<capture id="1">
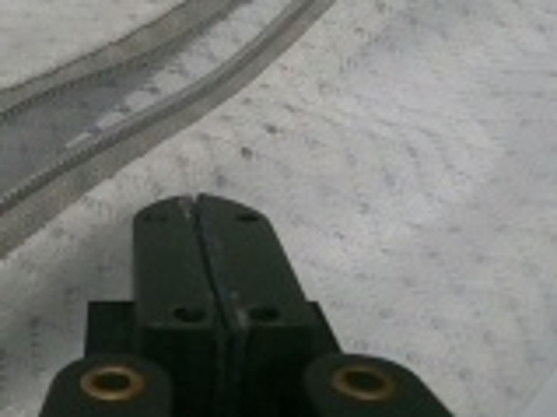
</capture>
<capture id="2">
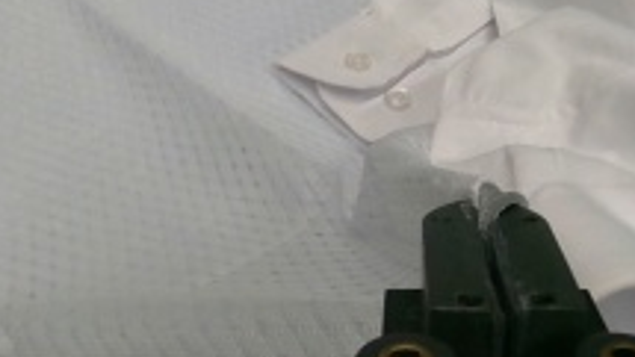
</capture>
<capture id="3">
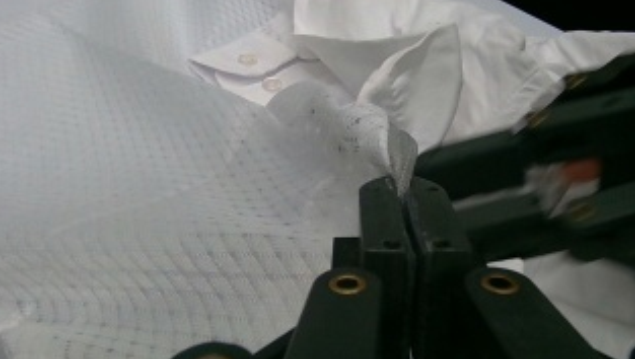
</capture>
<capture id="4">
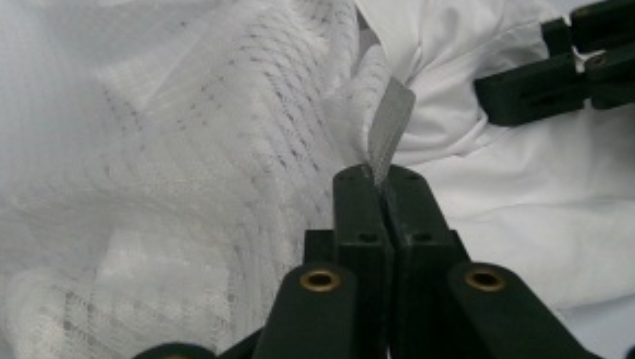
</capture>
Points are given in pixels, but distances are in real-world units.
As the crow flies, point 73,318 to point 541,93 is 18 cm.
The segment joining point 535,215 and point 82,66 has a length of 22 cm.
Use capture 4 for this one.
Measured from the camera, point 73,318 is 13 cm away.
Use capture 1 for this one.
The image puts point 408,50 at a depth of 16 cm.
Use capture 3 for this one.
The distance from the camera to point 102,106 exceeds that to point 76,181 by 3 cm.
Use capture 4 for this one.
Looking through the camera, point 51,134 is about 21 cm away.
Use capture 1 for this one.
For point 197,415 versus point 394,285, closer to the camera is point 197,415.
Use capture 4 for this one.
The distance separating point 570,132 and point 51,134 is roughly 23 cm.
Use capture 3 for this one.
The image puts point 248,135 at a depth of 24 cm.
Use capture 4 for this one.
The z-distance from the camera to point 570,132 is 21 cm.
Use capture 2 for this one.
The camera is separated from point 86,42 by 29 cm.
